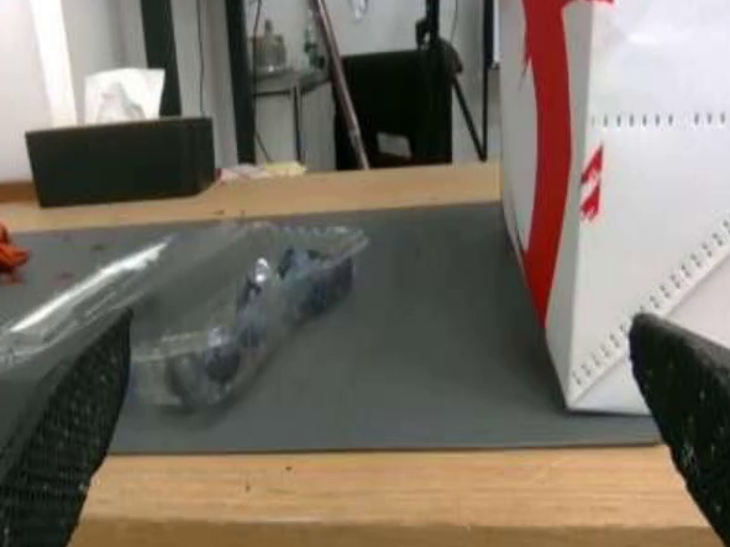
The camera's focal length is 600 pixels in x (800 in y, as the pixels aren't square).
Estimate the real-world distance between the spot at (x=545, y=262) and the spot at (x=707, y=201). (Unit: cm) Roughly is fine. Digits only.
8
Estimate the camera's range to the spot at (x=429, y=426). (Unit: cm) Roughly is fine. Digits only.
27
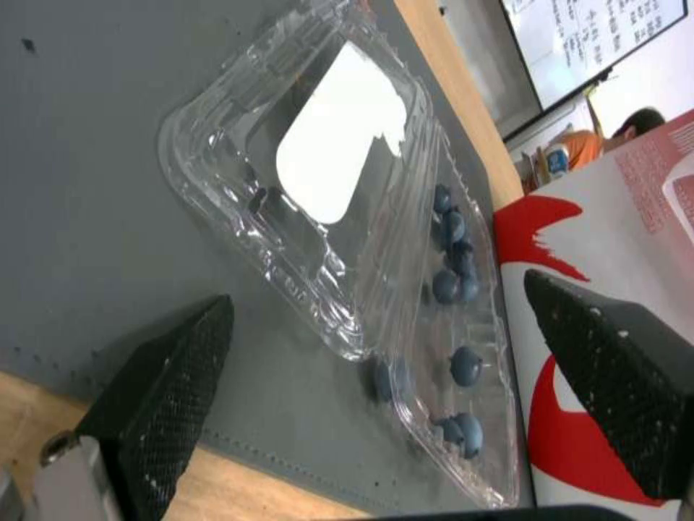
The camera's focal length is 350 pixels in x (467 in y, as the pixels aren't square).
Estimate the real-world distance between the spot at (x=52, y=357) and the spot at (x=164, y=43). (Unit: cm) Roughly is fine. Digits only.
9
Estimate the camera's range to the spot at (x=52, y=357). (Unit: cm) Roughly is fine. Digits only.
8
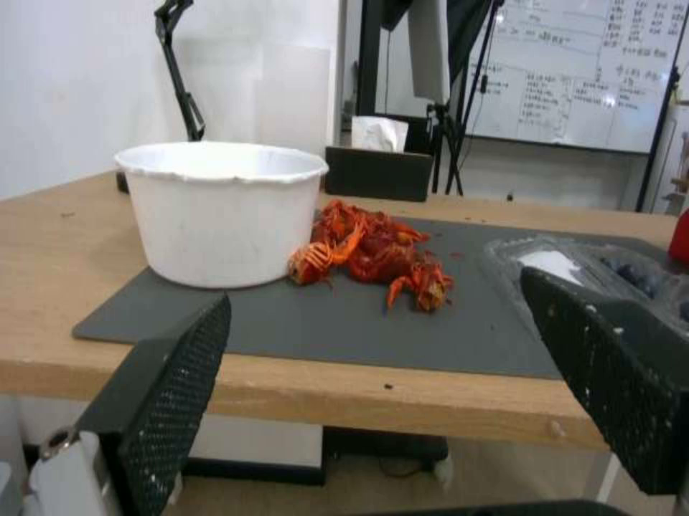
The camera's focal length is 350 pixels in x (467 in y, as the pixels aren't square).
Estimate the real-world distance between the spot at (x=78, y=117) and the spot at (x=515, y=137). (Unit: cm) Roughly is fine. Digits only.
255
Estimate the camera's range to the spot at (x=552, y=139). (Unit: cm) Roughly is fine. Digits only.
251
